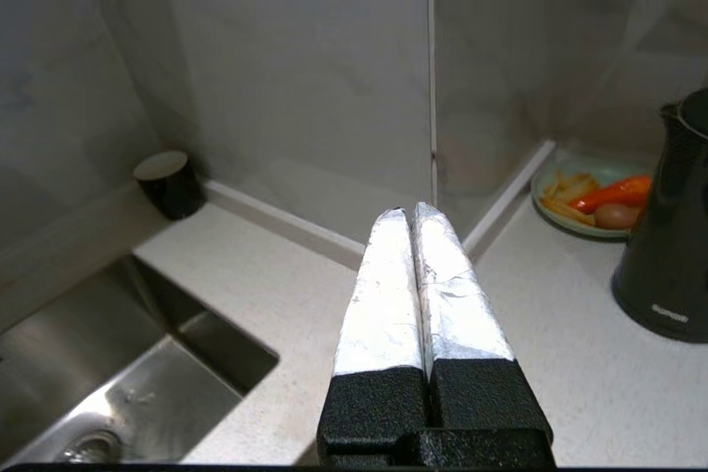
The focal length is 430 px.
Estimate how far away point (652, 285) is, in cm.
47.7
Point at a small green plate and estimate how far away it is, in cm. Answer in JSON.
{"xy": [569, 225], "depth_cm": 62.8}
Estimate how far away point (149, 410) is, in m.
0.74
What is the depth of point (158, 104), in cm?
73.0
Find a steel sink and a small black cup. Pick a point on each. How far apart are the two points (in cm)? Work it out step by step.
Steel sink: at (78, 392), depth ≈ 74.9 cm
Small black cup: at (167, 184), depth ≈ 72.2 cm
Offset across the image ≈ 39.6 cm
Depth offset = 74.9 - 72.2 = 2.7 cm
Distance = √(offset across the image² + depth offset²) = √(39.6² + 2.7²) = 39.7 cm
